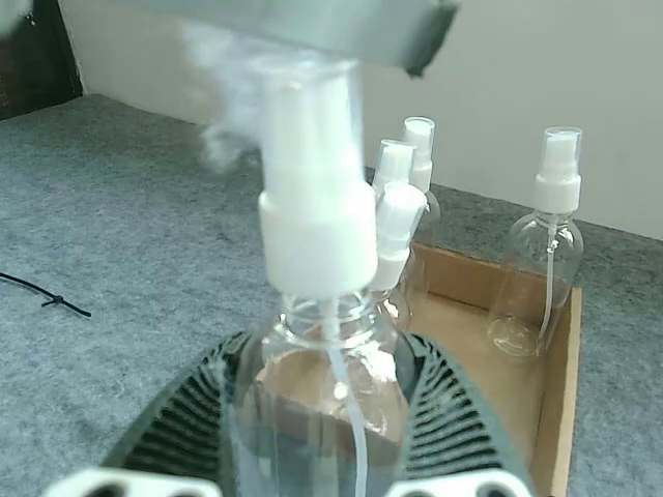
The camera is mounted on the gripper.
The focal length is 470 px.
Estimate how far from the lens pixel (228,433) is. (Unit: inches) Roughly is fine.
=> Somewhere near 4 inches.
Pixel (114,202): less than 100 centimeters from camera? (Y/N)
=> Y
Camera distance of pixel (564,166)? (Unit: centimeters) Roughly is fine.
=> Somewhere near 24 centimeters.
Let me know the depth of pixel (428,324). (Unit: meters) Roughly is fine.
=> Roughly 0.33 meters from the viewpoint.
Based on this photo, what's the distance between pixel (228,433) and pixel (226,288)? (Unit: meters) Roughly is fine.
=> Somewhere around 0.27 meters.
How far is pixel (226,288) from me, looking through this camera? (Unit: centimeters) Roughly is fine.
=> Estimated at 36 centimeters.
